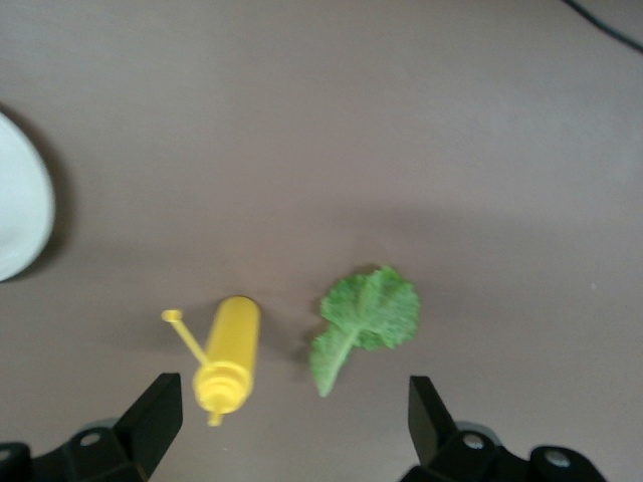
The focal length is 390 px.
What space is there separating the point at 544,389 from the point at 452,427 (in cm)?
52.9

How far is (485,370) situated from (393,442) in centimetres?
16.4

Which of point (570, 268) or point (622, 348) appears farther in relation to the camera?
point (622, 348)

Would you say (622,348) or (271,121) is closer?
(271,121)

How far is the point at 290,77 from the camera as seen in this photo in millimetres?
394

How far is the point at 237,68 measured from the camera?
1.269 feet

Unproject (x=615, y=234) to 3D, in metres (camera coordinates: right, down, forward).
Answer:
(0.366, -0.010, 0.484)

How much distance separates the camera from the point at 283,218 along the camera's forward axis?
1.430ft

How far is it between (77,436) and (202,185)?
1.111 ft

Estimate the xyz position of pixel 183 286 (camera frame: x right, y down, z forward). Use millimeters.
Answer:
(-162, 51, 448)

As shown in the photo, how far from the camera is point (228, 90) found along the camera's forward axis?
0.392 metres

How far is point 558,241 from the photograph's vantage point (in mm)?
478

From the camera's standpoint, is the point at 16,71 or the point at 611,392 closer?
the point at 16,71

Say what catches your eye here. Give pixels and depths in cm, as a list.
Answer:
- yellow squeeze bottle [226,355]: 34.2 cm

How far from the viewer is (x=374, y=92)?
0.407 m

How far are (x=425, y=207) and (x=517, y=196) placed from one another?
11.3 cm

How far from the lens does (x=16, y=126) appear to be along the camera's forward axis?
1.251 feet

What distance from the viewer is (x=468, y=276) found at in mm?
480
